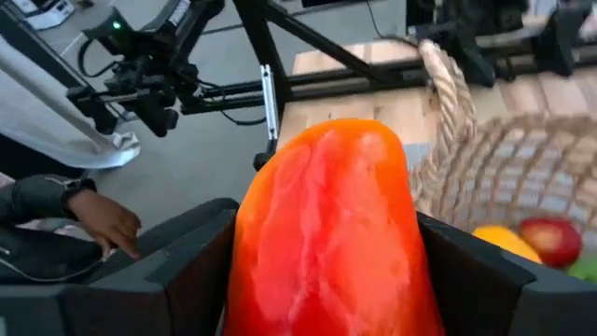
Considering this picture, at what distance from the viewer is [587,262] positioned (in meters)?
0.32

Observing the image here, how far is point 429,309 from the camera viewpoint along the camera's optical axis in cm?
7.8

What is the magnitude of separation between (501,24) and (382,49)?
1.152ft

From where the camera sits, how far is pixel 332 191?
0.08 meters

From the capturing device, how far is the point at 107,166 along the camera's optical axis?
2.08 metres

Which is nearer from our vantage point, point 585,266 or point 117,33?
point 585,266

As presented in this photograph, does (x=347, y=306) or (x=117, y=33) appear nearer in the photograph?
(x=347, y=306)

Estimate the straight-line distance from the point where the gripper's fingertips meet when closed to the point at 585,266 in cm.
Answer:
36.3

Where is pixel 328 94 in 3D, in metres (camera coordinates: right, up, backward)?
(0.073, 0.166, -0.667)

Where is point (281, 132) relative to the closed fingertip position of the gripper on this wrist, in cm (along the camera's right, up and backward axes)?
(-4.1, 10.0, -54.0)

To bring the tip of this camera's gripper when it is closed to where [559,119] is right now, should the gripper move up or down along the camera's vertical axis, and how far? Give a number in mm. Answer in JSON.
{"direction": "up", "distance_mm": 70}

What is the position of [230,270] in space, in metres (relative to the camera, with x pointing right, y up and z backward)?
(-0.019, -0.029, -0.088)

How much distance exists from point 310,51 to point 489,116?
1.460 feet

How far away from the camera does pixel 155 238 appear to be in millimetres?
812

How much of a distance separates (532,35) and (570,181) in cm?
18.7

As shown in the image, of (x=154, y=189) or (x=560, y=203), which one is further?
(x=154, y=189)

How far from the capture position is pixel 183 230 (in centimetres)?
82.0

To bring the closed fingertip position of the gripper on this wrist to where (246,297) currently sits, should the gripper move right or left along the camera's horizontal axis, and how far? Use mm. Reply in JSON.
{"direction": "left", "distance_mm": 23}

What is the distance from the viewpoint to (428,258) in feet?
0.30

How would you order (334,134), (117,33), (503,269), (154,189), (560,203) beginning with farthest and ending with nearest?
1. (154,189)
2. (117,33)
3. (560,203)
4. (334,134)
5. (503,269)

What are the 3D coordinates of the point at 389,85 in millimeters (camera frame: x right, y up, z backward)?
(193, 175, -624)

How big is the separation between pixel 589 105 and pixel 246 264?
0.66 m

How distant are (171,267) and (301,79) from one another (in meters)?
0.68

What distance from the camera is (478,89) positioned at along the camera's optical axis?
1.870ft

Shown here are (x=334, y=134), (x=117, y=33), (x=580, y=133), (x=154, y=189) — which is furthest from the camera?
(x=154, y=189)

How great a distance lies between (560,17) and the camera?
33.9 centimetres

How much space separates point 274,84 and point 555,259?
544 millimetres
